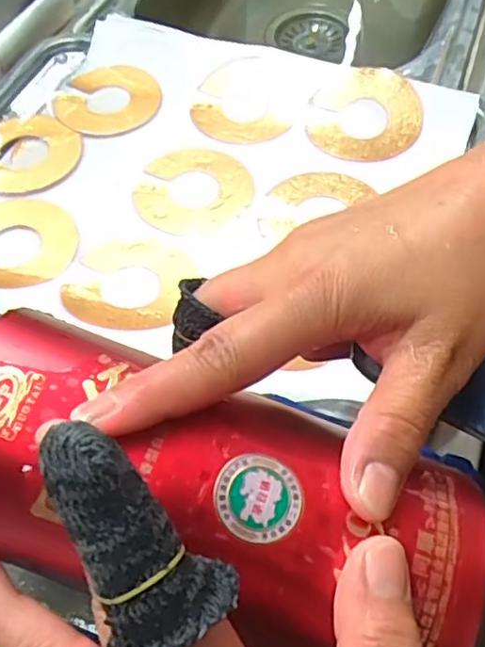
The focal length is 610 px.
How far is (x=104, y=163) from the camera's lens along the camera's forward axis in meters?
0.45

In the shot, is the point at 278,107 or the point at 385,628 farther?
the point at 278,107

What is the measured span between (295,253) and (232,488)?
0.08m

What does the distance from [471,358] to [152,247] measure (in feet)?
0.81

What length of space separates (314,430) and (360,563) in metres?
0.05

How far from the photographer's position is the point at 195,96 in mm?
487

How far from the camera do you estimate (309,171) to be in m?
0.44

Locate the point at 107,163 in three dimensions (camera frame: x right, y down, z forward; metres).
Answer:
(-0.100, -0.118, 0.447)

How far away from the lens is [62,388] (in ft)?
0.62

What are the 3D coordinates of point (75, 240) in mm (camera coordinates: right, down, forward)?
(-111, -55, 403)

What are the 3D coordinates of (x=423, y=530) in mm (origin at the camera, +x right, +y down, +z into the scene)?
(54, 62, 187)

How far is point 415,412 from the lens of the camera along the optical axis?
18.7cm

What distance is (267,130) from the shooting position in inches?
17.95

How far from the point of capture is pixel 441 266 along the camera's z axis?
193 millimetres

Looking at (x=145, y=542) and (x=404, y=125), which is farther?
(x=404, y=125)

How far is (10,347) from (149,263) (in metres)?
0.19

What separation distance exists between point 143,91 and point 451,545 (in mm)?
423

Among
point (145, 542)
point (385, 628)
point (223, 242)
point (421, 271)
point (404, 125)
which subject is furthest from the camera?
point (404, 125)

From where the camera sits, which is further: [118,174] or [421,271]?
[118,174]

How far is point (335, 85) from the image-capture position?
46.5 centimetres

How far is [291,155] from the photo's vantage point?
445 mm

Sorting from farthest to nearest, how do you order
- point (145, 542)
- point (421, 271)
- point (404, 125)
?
point (404, 125)
point (421, 271)
point (145, 542)
